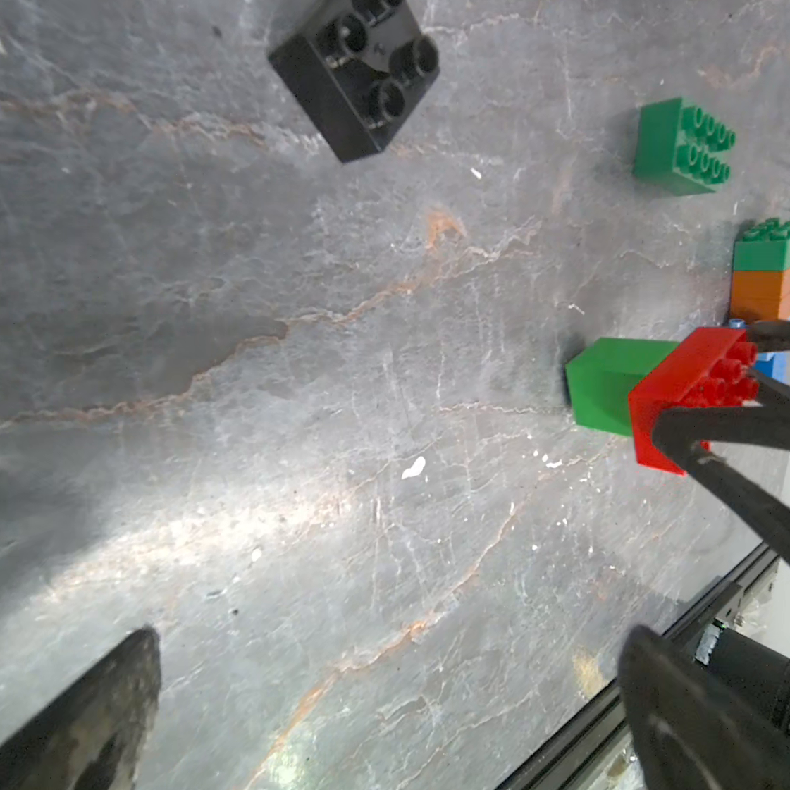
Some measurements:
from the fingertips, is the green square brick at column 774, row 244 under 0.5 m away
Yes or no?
Yes.
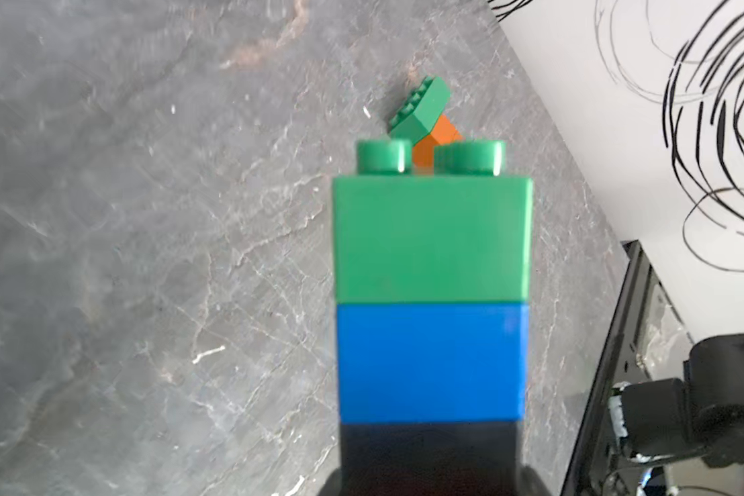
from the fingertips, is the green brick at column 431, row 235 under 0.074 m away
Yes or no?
Yes.
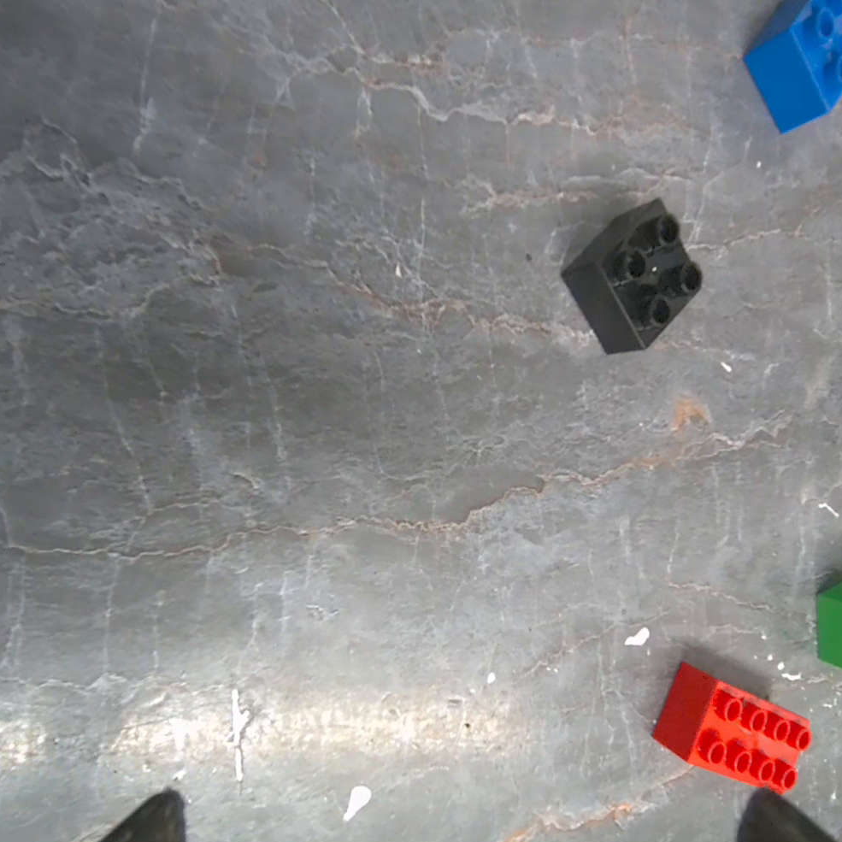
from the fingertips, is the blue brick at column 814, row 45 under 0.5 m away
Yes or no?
Yes.
